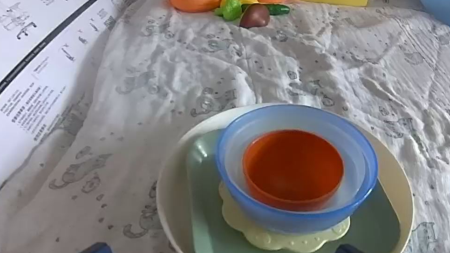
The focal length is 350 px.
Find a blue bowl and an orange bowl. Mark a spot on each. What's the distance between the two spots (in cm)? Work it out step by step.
Blue bowl: pixel (293, 213), depth ~ 19.0 cm
Orange bowl: pixel (293, 168), depth ~ 23.5 cm
Offset in the image plane ~ 2.6 cm
Depth offset = 23.5 - 19.0 = 4.5 cm
Total distance = sqrt(offset in the image plane**2 + depth offset**2) = sqrt(2.6**2 + 4.5**2) = 5.2 cm
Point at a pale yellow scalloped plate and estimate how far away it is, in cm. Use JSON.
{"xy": [293, 241], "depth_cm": 21.5}
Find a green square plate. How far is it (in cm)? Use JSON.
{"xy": [372, 231], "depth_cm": 22.1}
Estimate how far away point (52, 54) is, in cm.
39.6
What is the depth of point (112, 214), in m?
0.258
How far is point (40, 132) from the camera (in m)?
0.342
